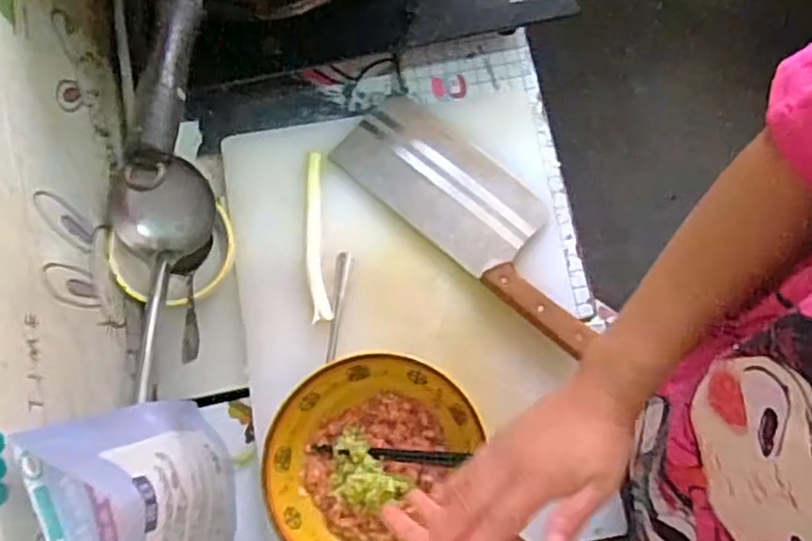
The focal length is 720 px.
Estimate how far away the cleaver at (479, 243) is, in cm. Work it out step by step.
Endpoints: (346, 136), (594, 334)
True size ≈ 31.2 cm
Size in the image = √((594 - 346)² + (334 - 136)²) = 317 px
Distance from the camera = focal length × true size / size in the image = 720 × 31.2 / 317 = 70.9 cm
